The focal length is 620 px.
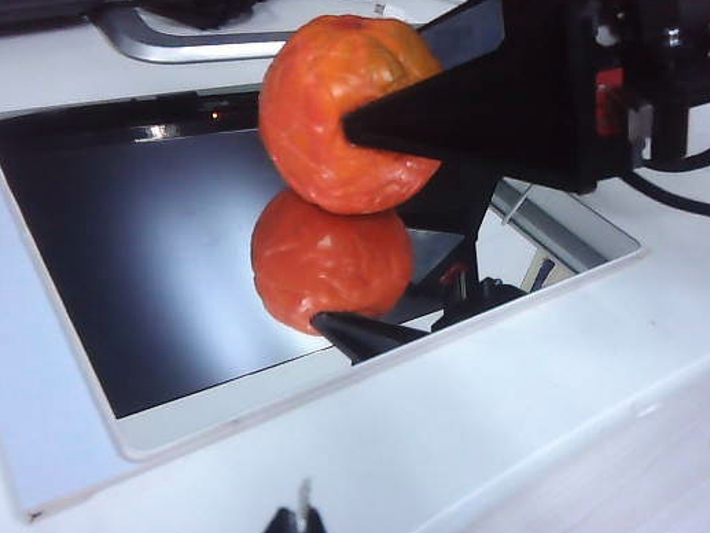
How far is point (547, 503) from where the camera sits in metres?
0.194

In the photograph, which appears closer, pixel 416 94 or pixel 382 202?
pixel 416 94

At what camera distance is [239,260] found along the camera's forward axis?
0.778 feet

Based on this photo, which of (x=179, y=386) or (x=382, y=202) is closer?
(x=179, y=386)

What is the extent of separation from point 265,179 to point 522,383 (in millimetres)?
145

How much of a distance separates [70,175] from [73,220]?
32mm

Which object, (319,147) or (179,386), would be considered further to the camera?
(319,147)

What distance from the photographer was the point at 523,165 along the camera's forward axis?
0.674 feet

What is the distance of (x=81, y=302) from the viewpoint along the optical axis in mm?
209

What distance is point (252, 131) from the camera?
316 millimetres

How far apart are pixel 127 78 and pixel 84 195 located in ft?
0.394

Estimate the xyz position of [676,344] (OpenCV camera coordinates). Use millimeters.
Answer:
(124, 30, 241)

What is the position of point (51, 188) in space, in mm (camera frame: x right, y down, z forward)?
(-122, -31, 254)

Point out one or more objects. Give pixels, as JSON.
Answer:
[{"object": "mirror", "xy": [173, 403]}]

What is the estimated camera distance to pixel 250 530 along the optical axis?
15.8 cm

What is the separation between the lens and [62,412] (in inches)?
6.92

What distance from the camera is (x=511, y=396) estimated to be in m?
0.207

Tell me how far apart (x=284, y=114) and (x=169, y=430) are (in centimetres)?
11.8
